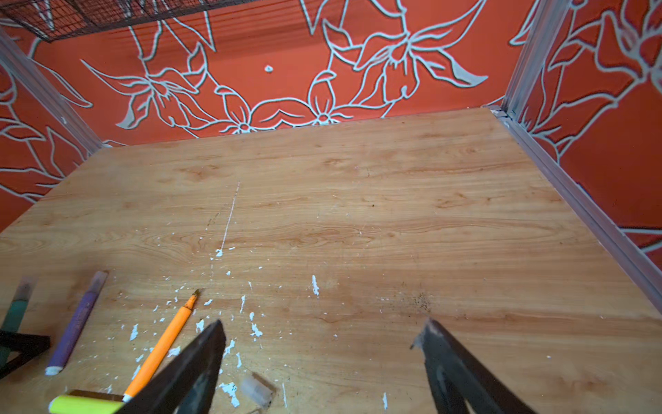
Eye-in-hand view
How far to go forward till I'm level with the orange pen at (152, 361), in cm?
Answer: 10.8 cm
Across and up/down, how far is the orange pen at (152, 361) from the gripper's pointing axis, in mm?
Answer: left by 203 mm / down by 201 mm
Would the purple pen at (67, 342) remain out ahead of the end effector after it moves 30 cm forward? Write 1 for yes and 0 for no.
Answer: 0
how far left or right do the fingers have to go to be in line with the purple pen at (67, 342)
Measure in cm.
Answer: left by 34.2 cm
